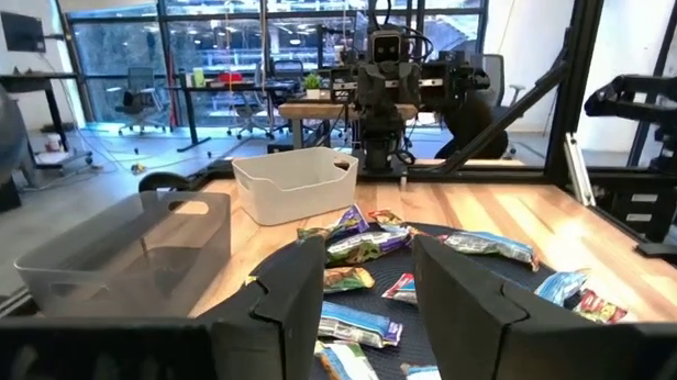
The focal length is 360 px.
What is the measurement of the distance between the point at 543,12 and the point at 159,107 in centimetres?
455.3

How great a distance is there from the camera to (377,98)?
534mm

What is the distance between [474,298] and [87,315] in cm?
37.2

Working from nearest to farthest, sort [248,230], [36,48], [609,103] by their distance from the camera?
[248,230], [609,103], [36,48]

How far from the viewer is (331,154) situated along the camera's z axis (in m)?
0.704

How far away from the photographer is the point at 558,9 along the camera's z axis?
363.5cm

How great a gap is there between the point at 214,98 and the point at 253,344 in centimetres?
471.2

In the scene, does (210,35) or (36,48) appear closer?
(36,48)

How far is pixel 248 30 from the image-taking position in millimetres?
4061

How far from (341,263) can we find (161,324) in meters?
0.413

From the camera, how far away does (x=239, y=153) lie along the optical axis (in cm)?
385.9

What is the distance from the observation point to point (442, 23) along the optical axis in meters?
3.819

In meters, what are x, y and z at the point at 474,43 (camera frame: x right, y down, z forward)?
(1.473, -1.593, 3.852)

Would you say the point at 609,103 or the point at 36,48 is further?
the point at 36,48

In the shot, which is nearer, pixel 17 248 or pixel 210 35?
pixel 17 248

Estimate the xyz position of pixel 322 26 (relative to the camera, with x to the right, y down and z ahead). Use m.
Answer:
(-0.171, -1.743, 3.797)

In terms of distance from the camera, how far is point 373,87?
1.818ft

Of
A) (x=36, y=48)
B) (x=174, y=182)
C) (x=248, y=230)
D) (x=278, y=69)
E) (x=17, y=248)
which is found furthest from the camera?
(x=278, y=69)

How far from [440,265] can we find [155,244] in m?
0.493

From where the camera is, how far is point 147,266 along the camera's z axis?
0.445 meters

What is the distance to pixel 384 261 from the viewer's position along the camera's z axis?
1.491 ft

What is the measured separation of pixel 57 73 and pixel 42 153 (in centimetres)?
82.1

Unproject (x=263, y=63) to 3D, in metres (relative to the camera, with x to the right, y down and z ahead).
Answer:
(-0.842, -1.417, 3.970)
